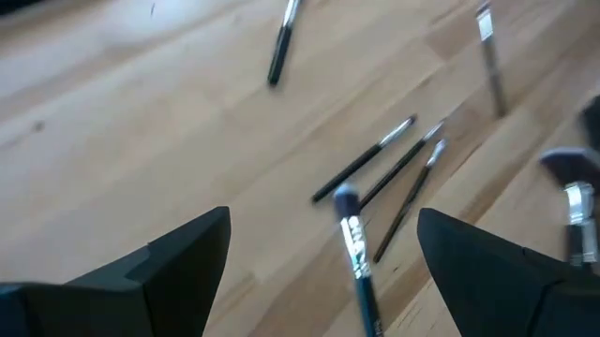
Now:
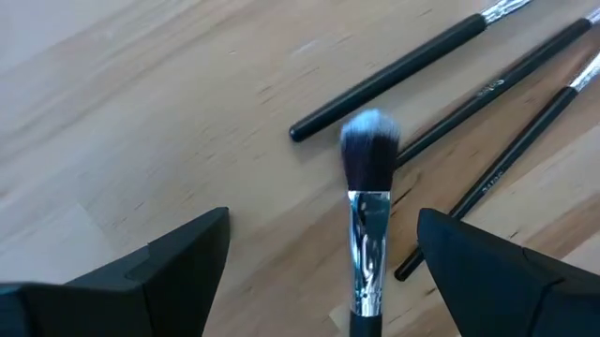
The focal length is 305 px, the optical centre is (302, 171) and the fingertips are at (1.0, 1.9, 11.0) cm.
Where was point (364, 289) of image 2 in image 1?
[358, 264]
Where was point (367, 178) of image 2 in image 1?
[348, 212]
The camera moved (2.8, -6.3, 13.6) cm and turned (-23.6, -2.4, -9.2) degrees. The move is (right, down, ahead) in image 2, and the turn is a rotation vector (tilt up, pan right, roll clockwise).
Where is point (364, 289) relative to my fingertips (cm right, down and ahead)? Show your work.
Match in image 1: (358, 264)
Lens distortion: small
Corrected for the turn = (358, 264) rotated by (23.6, 2.4, 9.2) degrees = (364, 145)
Parallax in y = 145 − 289 = -144 px
Pixels from centre = 145 − 171 = -26 px
Depth = (focal length × move down − pixels from centre × move ahead) ÷ parallax = (305 × (-6.3) − (-26) × 13.6) ÷ (-144) = (-1921.5 − (-353.6)) ÷ (-144) = -1567.9 ÷ (-144) = 10.9 cm
Right of the camera = (x − centre x) × depth ÷ focal length = (364 − 302) × 10.9 ÷ 305 = 2.2 cm
Down from the camera = (y − centre y) × depth ÷ focal length = (289 − 171) × 10.9 ÷ 305 = 4.2 cm
From the fingertips = (right, down, depth) − fingertips = (2.2, 4.2, 10.9) − (1.0, 1.9, 11.0) = (1.2, 2.3, -0.1) cm
Between the fingers? no
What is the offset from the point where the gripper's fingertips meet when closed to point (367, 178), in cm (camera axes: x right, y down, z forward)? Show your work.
Match in image 1: (348, 212)
Lens distortion: small
Corrected for the turn = (348, 212) rotated by (23.6, 2.4, 9.2) degrees = (366, 93)
Parallax in y = 93 − 178 = -85 px
Pixels from centre = 93 − 171 = -78 px
Depth = (focal length × move down − pixels from centre × move ahead) ÷ parallax = (305 × (-6.3) − (-78) × 13.6) ÷ (-85) = (-1921.5 − (-1060.8)) ÷ (-85) = -860.7 ÷ (-85) = 10.1 cm
Right of the camera = (x − centre x) × depth ÷ focal length = (367 − 302) × 10.1 ÷ 305 = 2.2 cm
Down from the camera = (y − centre y) × depth ÷ focal length = (178 − 171) × 10.1 ÷ 305 = 0.2 cm
From the fingertips = (right, down, depth) − fingertips = (2.2, 0.2, 10.1) − (1.0, 1.9, 11.0) = (1.2, -1.7, -0.9) cm
Between the fingers? no
